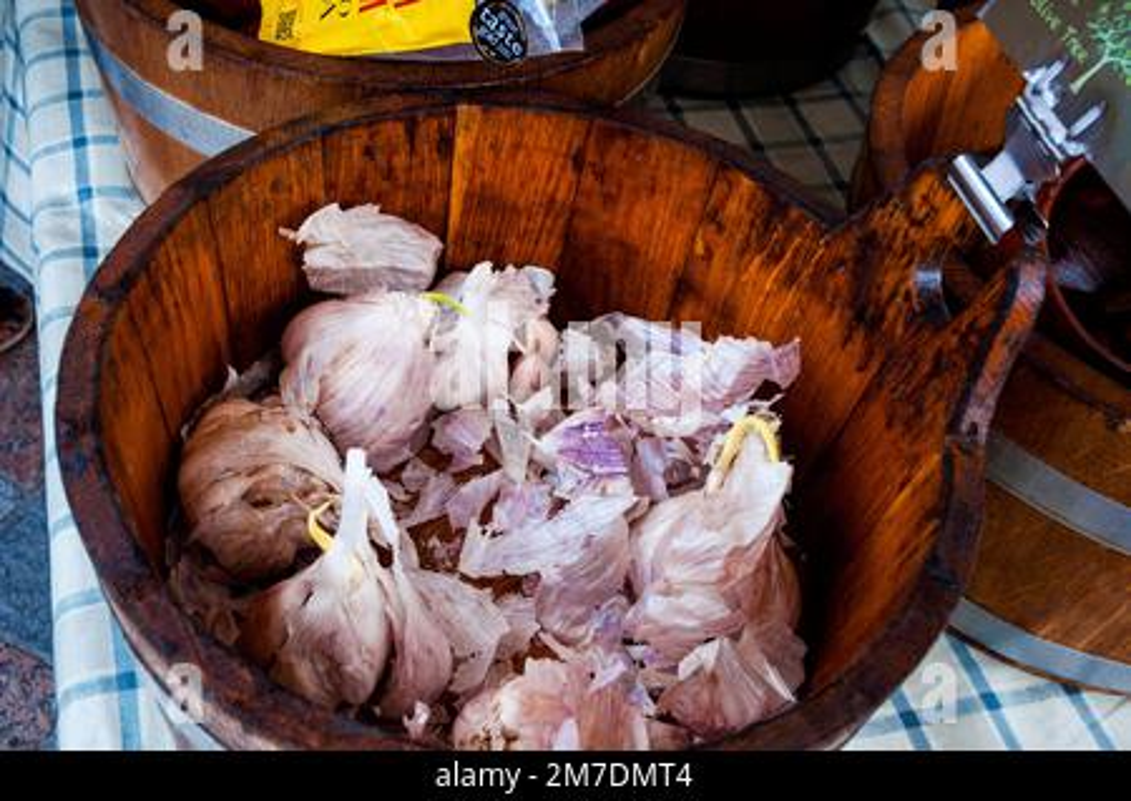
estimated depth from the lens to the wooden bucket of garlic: 58.0 cm
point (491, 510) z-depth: 57.7 cm
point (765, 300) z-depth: 58.7 cm
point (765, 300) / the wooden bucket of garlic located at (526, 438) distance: 9.3 cm
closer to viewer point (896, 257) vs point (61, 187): Point (896, 257)
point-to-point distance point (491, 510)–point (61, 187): 24.7 cm
